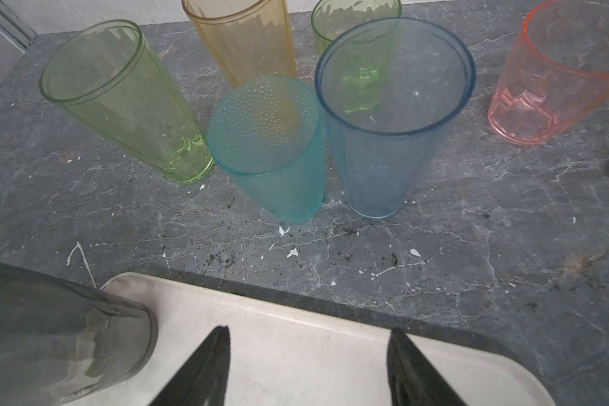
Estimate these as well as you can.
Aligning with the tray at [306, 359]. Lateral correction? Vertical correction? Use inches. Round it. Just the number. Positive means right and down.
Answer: (0, 5)
